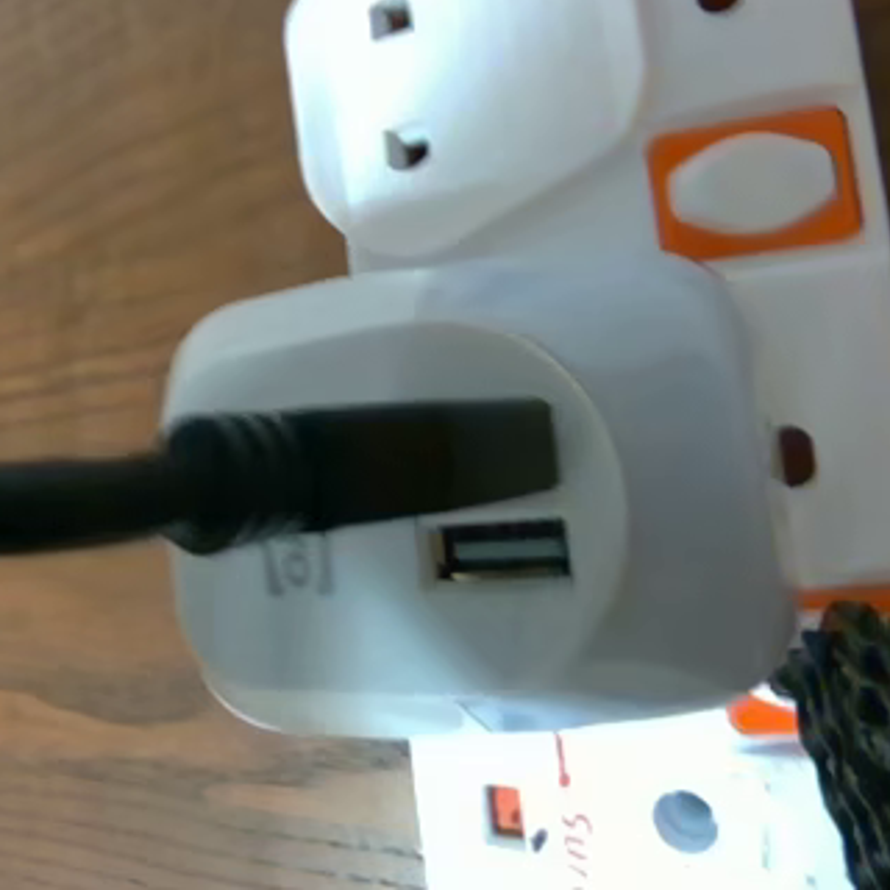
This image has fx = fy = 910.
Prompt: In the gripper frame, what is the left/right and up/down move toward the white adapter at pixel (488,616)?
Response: Right by 16 mm, up by 17 mm

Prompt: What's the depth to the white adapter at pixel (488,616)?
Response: 83 mm

